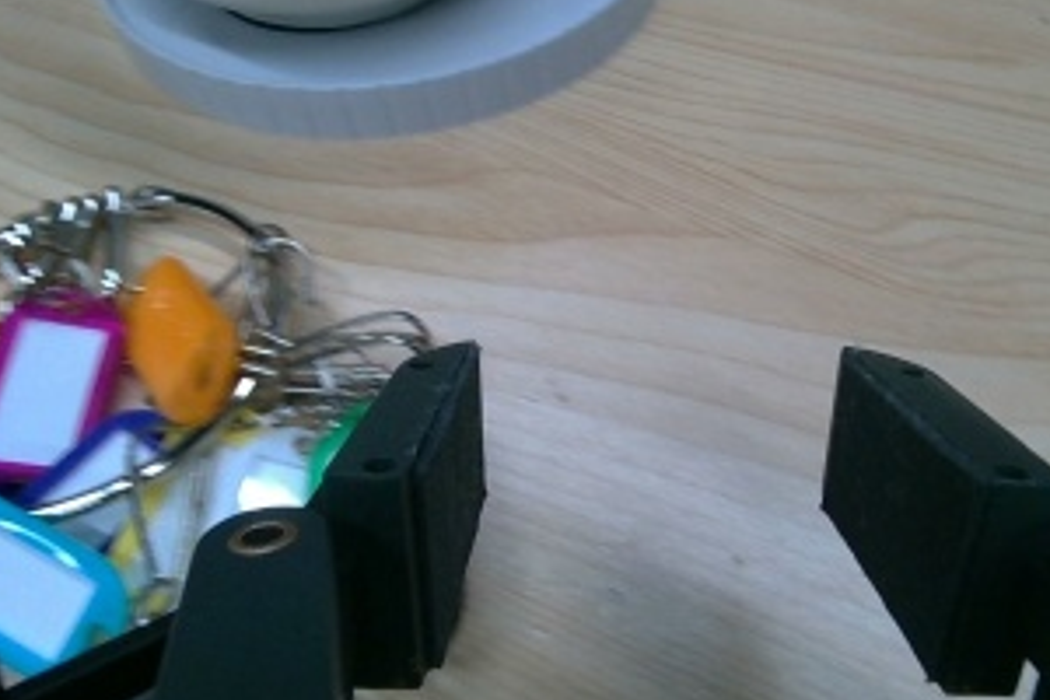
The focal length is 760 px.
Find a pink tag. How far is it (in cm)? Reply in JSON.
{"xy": [50, 372], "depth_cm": 14.6}
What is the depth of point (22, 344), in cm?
14.7
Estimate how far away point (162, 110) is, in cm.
20.2
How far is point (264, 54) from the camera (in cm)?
19.3
